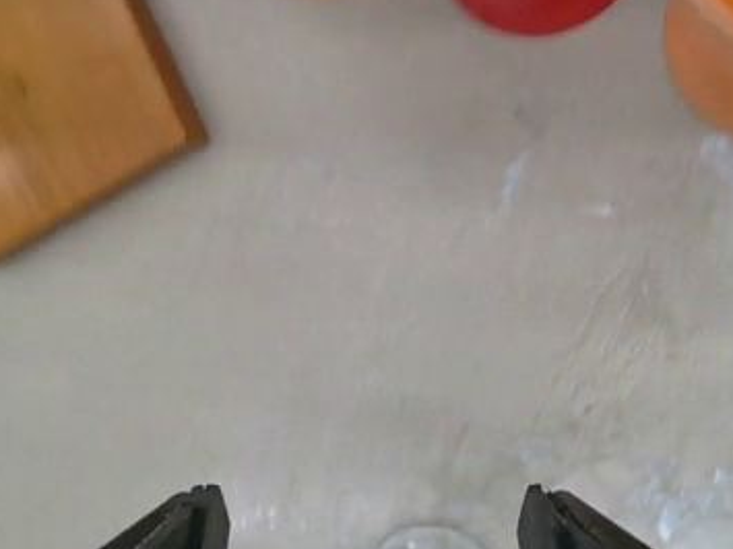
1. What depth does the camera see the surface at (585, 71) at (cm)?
around 32.0 centimeters
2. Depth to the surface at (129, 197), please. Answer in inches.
around 15.0 inches
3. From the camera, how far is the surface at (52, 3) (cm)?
around 36.3 centimeters
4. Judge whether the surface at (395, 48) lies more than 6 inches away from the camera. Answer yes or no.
yes
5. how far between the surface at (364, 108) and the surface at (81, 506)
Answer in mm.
around 215 millimeters
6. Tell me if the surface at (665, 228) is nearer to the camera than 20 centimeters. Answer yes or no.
no
